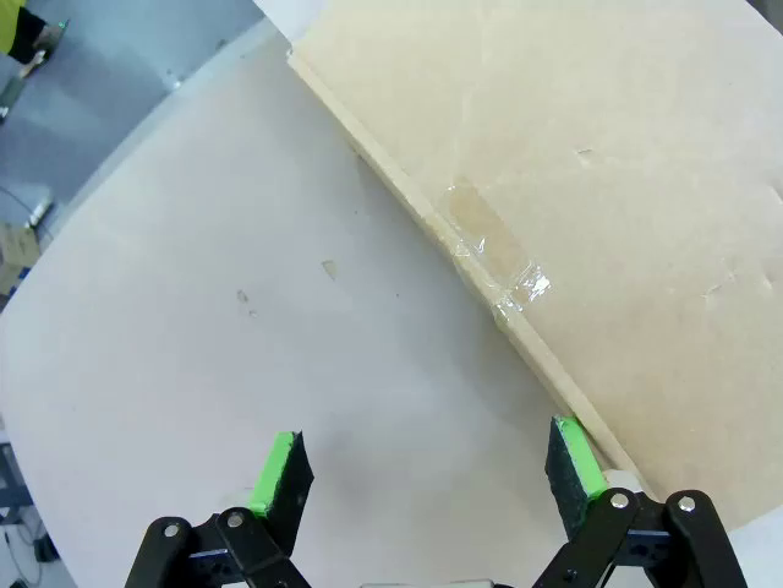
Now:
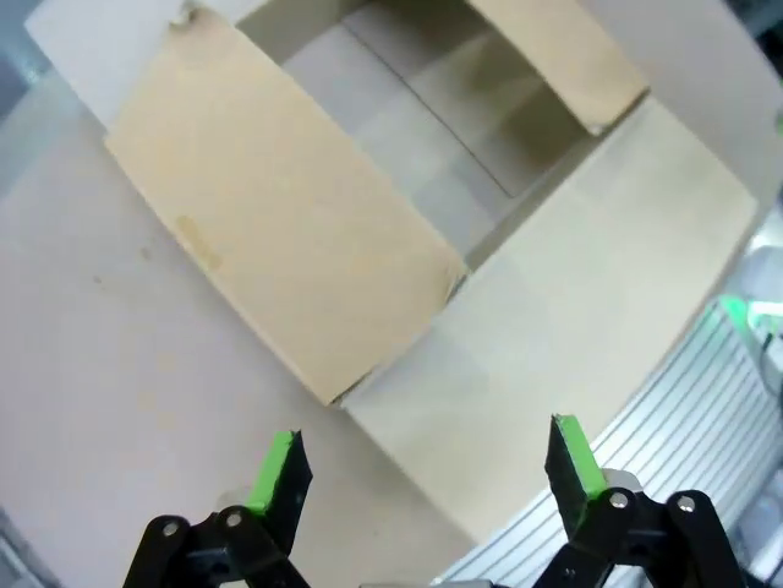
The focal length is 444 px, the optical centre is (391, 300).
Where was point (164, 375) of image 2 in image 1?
[339, 456]
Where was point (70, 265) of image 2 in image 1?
[203, 270]
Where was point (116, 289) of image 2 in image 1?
[275, 315]
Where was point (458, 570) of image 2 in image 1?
out of view
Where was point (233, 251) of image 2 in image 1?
[580, 264]
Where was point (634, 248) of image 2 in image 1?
out of view
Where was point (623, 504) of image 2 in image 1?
on the gripper
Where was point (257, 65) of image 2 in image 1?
out of view
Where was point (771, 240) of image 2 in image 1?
out of view
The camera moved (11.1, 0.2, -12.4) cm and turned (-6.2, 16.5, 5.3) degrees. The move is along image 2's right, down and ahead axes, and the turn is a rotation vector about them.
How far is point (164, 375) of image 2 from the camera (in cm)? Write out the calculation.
In image 1: (339, 456)
Lens distortion: too large to triangulate
Depth by eye ~ 35.6 cm
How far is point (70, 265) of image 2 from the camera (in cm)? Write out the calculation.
In image 1: (203, 270)
Lens distortion: too large to triangulate
Depth by eye ~ 34.8 cm
